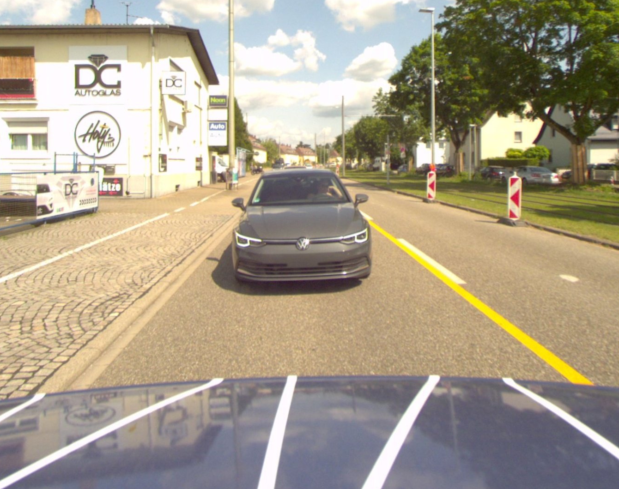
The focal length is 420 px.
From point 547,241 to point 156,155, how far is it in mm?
14468

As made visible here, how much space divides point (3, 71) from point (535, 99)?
2590cm

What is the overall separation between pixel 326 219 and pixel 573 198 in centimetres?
1797

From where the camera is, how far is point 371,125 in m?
70.8

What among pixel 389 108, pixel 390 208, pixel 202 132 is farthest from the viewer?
pixel 389 108

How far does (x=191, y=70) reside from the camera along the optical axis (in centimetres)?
2192

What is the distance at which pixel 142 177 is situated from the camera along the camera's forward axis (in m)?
17.4

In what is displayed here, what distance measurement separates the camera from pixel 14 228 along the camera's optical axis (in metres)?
10.1

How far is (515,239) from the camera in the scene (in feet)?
31.0

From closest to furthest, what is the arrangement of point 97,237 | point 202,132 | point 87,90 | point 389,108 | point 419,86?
point 97,237 → point 87,90 → point 202,132 → point 419,86 → point 389,108

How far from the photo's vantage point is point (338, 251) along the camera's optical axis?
485 centimetres

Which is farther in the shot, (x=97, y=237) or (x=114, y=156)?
(x=114, y=156)

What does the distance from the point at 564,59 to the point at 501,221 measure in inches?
863

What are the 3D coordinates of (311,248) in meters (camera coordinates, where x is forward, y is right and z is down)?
(4.90, 0.01, 0.02)

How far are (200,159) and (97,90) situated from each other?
28.7ft

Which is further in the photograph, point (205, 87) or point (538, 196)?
point (205, 87)

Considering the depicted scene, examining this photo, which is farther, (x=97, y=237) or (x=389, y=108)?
(x=389, y=108)

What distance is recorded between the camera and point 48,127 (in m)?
16.9

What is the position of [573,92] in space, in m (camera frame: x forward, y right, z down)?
(20.45, 13.13, -7.57)

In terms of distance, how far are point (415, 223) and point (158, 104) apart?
11.9 m

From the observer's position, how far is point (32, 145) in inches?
681

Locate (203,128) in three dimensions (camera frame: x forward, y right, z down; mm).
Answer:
(25665, -6760, -7408)

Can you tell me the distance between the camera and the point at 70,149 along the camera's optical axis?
17032 mm
